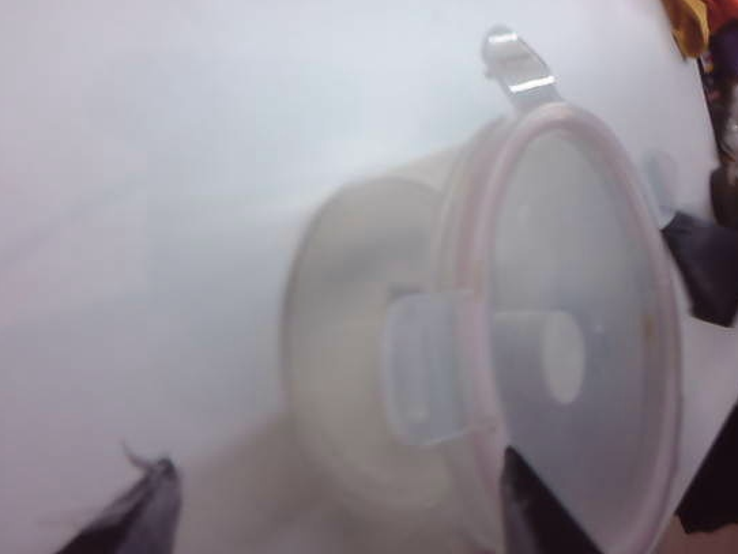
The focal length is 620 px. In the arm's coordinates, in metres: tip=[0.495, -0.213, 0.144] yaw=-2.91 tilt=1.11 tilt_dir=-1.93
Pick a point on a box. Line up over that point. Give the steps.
Box: pixel (347, 336)
Going straight down, the gripper lands at: (73, 455)
Gap right in the image ≈ 0.093 m
Gap up in the image ≈ 0.041 m
Image right, in the arm's axes = (cos(yaw), sin(yaw)) = (cos(-2.91), sin(-2.91)) = (-0.973, -0.230)
Image up, in the arm's axes = (-sin(yaw), cos(yaw)) = (0.230, -0.973)
Move = gap right * image right + gap up * image up = 0.093 * (-0.973, -0.230) + 0.041 * (0.230, -0.973) = (-0.081, -0.061) m
Goal = tip + move = (0.495, -0.213) + (-0.081, -0.061) = (0.414, -0.274) m
Distance to move = sqrt((-0.081)^2 + (-0.061)^2) = 0.101 m
Lined up already (within 0.02 m)? 0.101 >= 0.02, so no
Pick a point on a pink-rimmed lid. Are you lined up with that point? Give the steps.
Pink-rimmed lid: pixel (564, 324)
Going straight down, the gripper lands at: (73, 455)
Gap right in the image ≈ 0.134 m
Gap up in the image ≈ 0.045 m
Image right, in the arm's axes = (cos(yaw), sin(yaw)) = (cos(-2.91), sin(-2.91)) = (-0.973, -0.230)
Image up, in the arm's axes = (-sin(yaw), cos(yaw)) = (0.230, -0.973)
Move = gap right * image right + gap up * image up = 0.134 * (-0.973, -0.230) + 0.045 * (0.230, -0.973) = (-0.120, -0.075) m
Goal = tip + move = (0.495, -0.213) + (-0.120, -0.075) = (0.375, -0.288) m
Distance to move = sqrt((-0.120)^2 + (-0.075)^2) = 0.142 m
Lined up (within 0.02 m)? 0.142 >= 0.02, so no
